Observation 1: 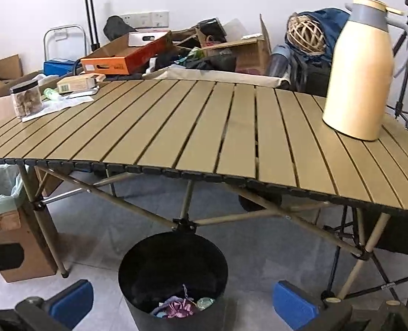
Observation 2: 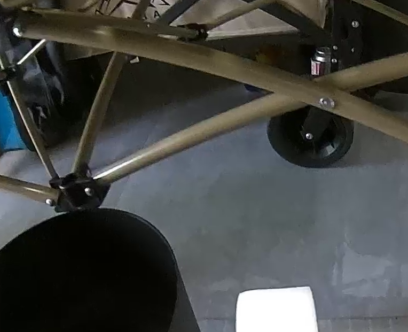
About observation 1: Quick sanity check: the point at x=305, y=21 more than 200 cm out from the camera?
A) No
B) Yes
A
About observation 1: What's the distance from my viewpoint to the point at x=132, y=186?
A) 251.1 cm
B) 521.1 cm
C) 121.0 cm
C
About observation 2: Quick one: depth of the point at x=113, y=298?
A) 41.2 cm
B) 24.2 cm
A
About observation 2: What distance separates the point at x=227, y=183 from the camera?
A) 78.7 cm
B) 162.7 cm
A
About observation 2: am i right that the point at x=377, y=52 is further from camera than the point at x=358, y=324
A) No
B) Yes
B
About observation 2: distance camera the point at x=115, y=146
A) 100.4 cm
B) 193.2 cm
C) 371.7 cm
A
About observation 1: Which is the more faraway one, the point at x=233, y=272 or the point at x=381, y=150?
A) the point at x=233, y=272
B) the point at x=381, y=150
A
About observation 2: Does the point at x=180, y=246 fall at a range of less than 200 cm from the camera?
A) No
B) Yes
B
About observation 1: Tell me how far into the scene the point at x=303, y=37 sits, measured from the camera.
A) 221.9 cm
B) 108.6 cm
B
